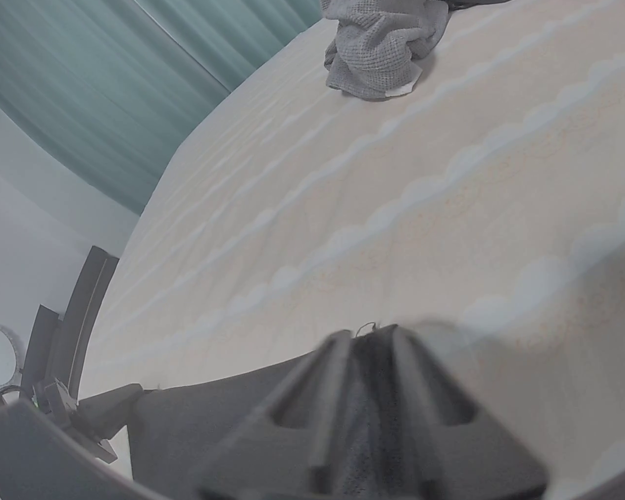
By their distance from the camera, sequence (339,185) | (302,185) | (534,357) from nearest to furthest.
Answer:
(534,357) < (339,185) < (302,185)

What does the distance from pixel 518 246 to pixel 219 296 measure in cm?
23.1

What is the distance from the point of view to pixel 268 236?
0.722 ft

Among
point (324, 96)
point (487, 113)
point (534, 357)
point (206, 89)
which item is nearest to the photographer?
point (534, 357)

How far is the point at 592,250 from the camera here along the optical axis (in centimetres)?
6.2

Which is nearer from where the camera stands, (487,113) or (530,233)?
(530,233)

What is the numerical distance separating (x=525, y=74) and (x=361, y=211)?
150 millimetres

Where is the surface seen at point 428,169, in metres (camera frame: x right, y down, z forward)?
(0.068, -0.046, 0.134)

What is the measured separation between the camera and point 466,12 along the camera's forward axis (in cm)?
17.5

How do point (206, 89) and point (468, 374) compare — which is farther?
point (206, 89)

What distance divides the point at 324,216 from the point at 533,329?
141mm

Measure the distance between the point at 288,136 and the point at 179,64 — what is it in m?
1.491

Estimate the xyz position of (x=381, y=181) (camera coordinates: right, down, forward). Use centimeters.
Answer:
(4.4, -4.4, 15.7)

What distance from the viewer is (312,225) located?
0.186 metres

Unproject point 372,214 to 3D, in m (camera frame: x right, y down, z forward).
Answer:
(0.036, -0.021, 0.150)

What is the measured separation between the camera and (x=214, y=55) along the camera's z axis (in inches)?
45.53

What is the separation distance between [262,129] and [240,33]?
1.201 meters

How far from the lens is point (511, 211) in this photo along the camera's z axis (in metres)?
0.092

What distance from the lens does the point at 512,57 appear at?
0.114 m

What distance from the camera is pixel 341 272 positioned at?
149mm

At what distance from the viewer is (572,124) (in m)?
0.077

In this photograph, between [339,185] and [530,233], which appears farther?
[339,185]

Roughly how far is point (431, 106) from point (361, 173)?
74 mm
